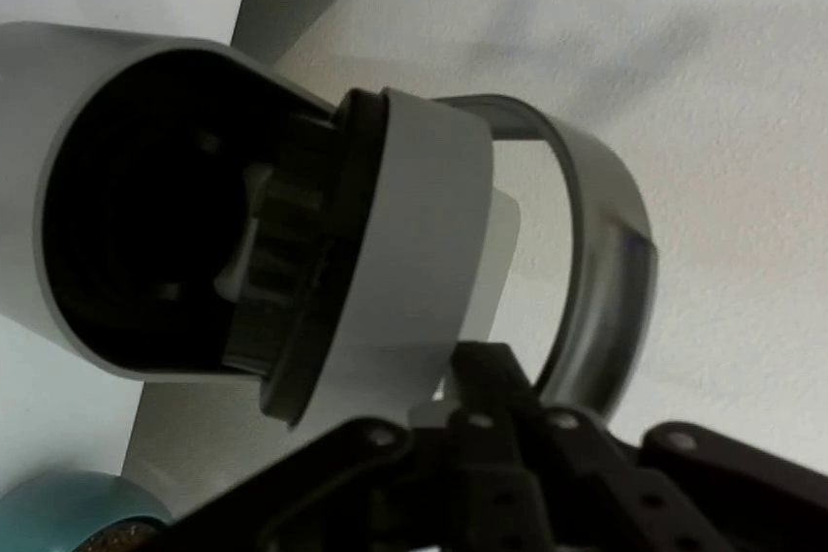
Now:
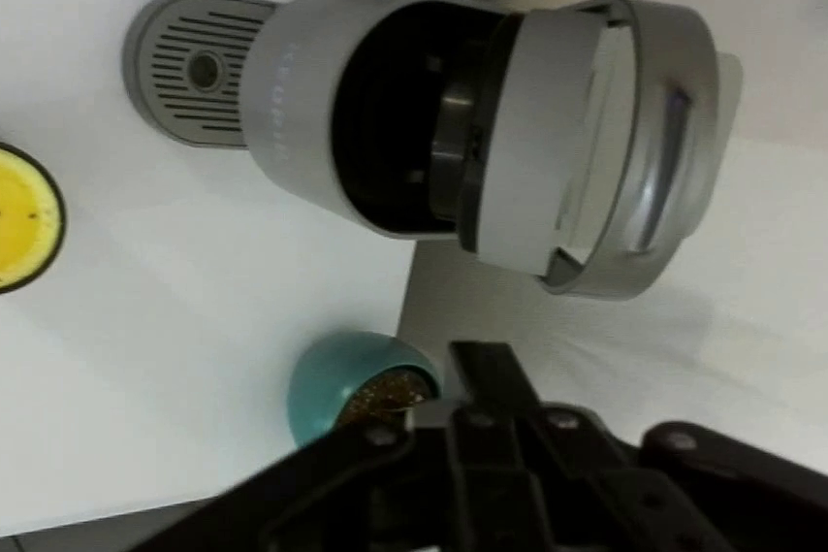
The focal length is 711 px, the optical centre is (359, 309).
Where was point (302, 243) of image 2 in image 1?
[2, 355]
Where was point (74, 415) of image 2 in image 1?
out of view
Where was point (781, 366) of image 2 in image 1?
hidden
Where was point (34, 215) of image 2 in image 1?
out of view
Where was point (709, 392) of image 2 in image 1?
hidden
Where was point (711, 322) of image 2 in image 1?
hidden
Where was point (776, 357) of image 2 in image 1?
hidden
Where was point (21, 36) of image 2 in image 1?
out of view
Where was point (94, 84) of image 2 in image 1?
out of view
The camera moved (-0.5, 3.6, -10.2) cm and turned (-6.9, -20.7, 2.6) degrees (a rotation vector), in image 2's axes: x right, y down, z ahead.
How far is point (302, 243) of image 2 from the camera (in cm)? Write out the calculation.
Same point in image 1: (2, 355)
Lens distortion: small
With the camera's turn undone = (2, 355) rotated by (6.9, 20.7, -2.6) degrees = (285, 277)
Disparity in y = 277 - 243 = 34 px
Pixels from centre = 277 - 309 = -32 px
Depth = (focal length * move down - pixels from centre * move ahead) / disparity = (711 * 3.6 - (-32) * (-10.2)) / 34 = (2559.6 - 326.4) / 34 = 2233.2 / 34 = 65.7 cm
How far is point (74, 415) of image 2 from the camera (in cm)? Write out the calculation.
Same point in image 1: out of view, so can't triangulate
Depth: about 58.5 cm
